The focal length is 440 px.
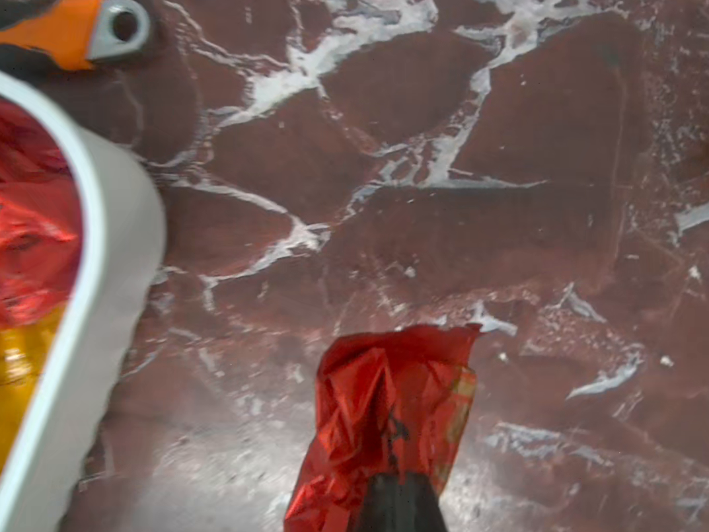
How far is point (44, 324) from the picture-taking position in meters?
0.193

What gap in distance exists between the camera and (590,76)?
19.1 centimetres

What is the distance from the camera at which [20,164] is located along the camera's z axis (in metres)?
0.193

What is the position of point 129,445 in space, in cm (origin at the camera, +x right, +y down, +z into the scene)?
(-10.5, 7.9, 22.6)

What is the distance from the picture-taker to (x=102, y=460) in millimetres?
228

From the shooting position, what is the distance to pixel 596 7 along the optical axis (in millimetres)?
188

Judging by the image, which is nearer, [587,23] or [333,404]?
[333,404]

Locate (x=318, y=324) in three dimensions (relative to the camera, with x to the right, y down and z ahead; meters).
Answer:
(-0.016, 0.025, 0.212)

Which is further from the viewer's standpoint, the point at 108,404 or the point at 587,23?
the point at 108,404

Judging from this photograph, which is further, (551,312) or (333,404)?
(551,312)

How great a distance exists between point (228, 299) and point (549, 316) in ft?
0.490

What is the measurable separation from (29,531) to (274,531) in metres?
0.095

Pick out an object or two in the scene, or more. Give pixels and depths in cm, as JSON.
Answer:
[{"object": "crumpled red tea bag", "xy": [389, 392], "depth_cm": 9.4}, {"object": "orange handle", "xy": [46, 33], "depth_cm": 20.3}]

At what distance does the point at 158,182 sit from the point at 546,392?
0.203 metres

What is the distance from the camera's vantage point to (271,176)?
0.210m

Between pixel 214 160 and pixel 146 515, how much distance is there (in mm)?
160

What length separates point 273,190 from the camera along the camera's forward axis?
0.690 ft

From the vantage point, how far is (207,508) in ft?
0.735
